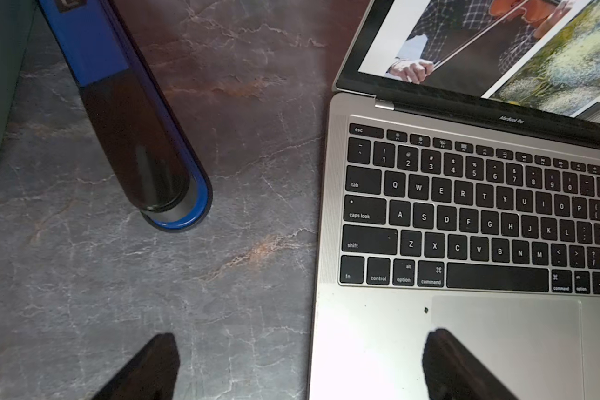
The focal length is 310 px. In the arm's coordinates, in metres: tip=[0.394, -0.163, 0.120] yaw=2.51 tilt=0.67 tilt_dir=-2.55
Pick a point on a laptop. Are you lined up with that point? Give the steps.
Laptop: at (554, 37)
Where the gripper would land if lowered straight down: (257, 280)
Error right in the image ≈ 0.165 m
Error up in the image ≈ 0.135 m
Image right, in the arm's axes = (cos(yaw), sin(yaw)) = (cos(2.51), sin(2.51)) = (-0.807, 0.590)
Image up, in the arm's axes = (-sin(yaw), cos(yaw)) = (-0.590, -0.807)
Move = error right × image right + error up × image up = 0.165 × (-0.807, 0.590) + 0.135 × (-0.590, -0.807) = (-0.213, -0.012) m
New position = tip + move = (0.394, -0.163) + (-0.213, -0.012) = (0.181, -0.175) m
Distance to move = √((-0.213)² + (-0.012)²) = 0.213 m
Lined up (within 0.02 m)? 0.213 ≥ 0.02, so no
